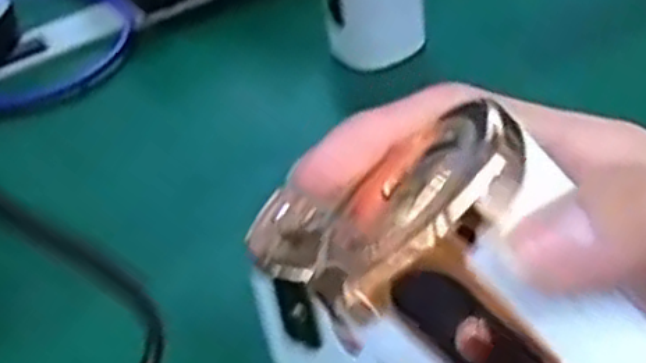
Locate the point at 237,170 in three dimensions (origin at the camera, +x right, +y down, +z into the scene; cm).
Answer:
(-6.2, -0.8, 70.7)

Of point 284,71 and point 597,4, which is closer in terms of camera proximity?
point 284,71

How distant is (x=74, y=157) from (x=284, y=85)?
0.156 meters

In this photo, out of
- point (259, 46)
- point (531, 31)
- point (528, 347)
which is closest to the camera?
point (528, 347)

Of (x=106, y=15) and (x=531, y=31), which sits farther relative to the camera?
(x=531, y=31)

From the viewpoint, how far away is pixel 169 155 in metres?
0.703

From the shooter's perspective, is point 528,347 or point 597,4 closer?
point 528,347

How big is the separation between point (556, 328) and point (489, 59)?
0.609 metres

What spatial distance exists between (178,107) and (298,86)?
8.7 centimetres

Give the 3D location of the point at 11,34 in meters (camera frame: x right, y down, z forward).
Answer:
(-0.210, -0.100, 0.672)

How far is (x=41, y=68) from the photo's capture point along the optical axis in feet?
2.129

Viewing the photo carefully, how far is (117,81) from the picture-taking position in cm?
68.8

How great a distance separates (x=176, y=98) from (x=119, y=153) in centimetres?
5.7

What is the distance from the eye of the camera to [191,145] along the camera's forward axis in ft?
2.308

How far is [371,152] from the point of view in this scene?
22.7 centimetres

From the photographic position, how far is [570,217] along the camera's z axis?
7.07 inches

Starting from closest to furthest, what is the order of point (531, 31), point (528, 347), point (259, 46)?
point (528, 347) < point (259, 46) < point (531, 31)

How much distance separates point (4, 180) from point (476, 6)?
1.255 feet

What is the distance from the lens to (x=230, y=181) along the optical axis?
27.89 inches

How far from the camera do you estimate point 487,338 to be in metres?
0.191

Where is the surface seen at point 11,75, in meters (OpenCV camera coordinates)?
(-0.201, -0.068, 0.642)

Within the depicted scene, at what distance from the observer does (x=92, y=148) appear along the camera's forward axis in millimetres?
695

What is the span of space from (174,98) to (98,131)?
58 mm
